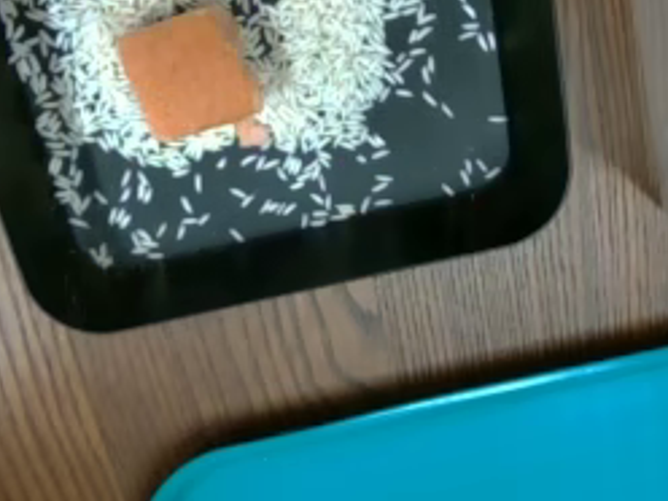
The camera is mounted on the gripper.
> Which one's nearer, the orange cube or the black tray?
The orange cube.
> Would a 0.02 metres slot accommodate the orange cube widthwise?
No.
